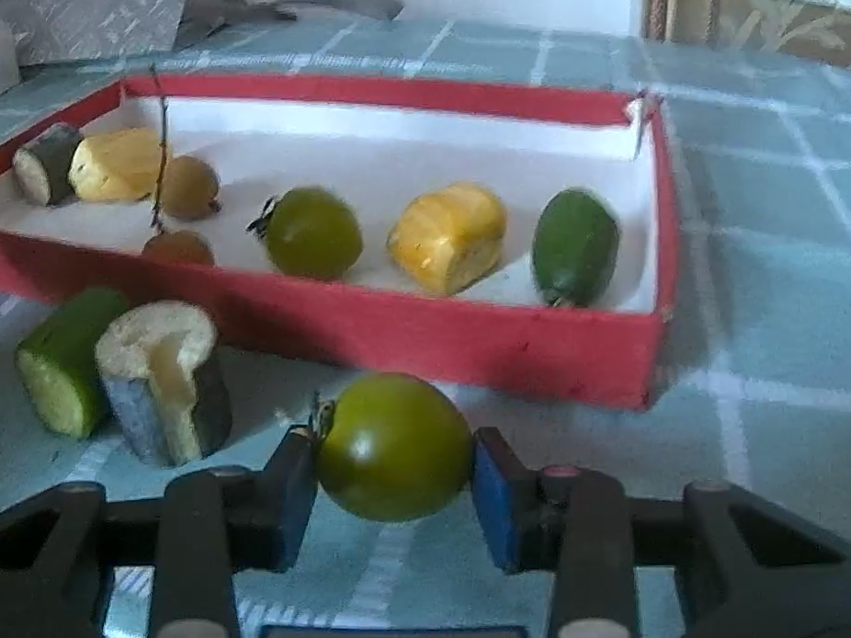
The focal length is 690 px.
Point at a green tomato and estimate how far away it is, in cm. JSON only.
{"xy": [395, 452], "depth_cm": 12.7}
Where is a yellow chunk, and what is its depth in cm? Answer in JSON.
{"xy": [447, 241], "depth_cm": 23.9}
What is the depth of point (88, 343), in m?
0.187
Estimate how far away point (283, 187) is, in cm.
32.4
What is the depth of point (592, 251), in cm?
22.2
